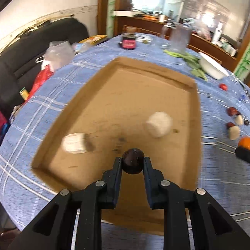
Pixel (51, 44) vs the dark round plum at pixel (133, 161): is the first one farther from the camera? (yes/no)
Yes
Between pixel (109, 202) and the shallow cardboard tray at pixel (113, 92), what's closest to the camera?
Pixel (109, 202)
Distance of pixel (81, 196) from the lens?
6.8 cm
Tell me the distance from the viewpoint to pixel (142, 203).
13.1 cm
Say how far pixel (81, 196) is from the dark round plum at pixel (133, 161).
6.0 cm
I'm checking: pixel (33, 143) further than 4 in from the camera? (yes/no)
Yes
